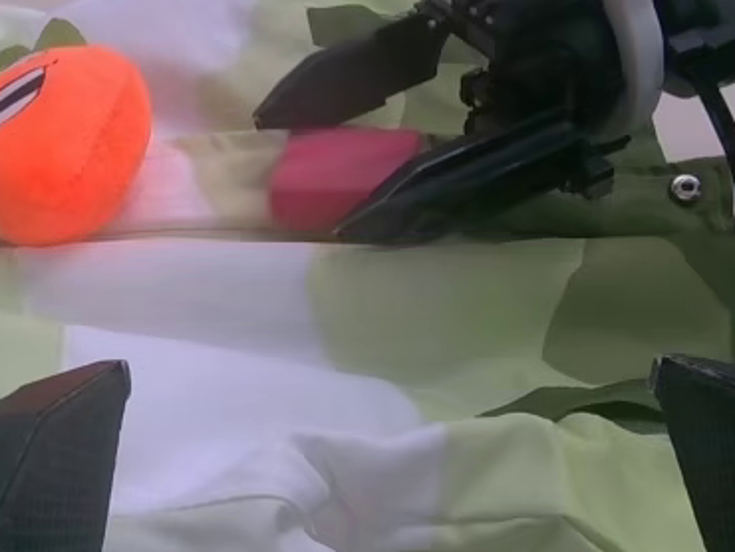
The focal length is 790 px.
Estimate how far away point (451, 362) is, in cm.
22.5
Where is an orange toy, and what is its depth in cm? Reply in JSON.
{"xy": [54, 132], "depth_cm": 23.1}
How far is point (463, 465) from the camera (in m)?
0.163
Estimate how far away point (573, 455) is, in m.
0.172
